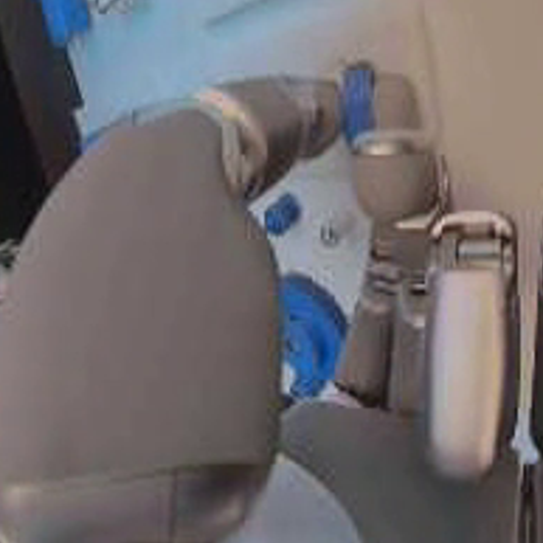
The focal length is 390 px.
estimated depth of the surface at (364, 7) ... 11.7 cm
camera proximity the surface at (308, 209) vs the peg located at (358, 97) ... The peg located at (358, 97)
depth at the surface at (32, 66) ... 42.7 cm
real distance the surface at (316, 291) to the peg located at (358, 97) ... 10.6 cm
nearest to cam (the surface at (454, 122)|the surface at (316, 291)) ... The surface at (454, 122)
